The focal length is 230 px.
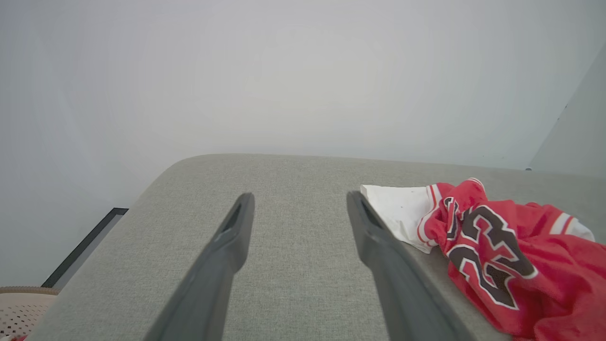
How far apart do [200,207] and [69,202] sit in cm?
57.9

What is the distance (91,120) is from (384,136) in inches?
31.57

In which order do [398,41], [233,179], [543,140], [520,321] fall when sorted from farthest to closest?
[543,140]
[398,41]
[233,179]
[520,321]

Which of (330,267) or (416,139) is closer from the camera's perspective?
(330,267)

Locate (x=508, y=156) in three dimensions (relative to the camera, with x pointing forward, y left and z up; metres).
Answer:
(0.691, -0.638, 0.023)

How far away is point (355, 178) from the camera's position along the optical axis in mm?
411

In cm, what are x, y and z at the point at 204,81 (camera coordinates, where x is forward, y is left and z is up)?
(56.3, 23.5, 20.0)

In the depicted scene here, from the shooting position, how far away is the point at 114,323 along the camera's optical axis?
21.4 cm

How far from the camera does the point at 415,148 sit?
663 mm

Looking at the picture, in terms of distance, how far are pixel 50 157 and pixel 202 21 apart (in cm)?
52.3

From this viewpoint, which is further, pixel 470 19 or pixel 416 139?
pixel 416 139

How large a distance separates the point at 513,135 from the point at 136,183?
1.148 metres

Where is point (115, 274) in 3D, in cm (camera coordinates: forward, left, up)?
(25.7, 21.3, -12.8)

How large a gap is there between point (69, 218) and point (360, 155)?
33.53 inches

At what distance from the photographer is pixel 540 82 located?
1.913ft

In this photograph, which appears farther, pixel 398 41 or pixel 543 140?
pixel 543 140

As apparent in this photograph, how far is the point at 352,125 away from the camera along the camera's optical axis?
623 mm

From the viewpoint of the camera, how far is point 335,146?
2.133 ft

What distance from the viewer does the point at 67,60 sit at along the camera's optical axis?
53.2 cm

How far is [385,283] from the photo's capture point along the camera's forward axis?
0.066 meters

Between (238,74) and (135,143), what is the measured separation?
14.49 inches

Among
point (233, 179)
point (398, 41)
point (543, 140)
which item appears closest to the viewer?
point (233, 179)

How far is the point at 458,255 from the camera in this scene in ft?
0.739
